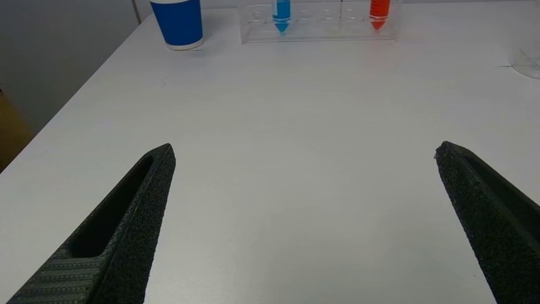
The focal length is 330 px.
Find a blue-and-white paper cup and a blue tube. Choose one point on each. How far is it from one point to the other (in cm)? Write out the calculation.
Blue-and-white paper cup: pixel (178, 15), depth ≈ 46.4 cm
Blue tube: pixel (281, 13), depth ≈ 49.0 cm
Difference in the image plane ≈ 14.4 cm
Depth difference = 49.0 − 46.4 = 2.6 cm
Straight-line distance = √(difference in the image plane² + depth difference²) = √(14.4² + 2.6²) = 14.6 cm
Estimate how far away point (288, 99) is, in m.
0.39
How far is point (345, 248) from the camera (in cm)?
24.0
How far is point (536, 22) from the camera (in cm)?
39.3
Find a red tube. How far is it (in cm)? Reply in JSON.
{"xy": [379, 10], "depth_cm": 47.9}
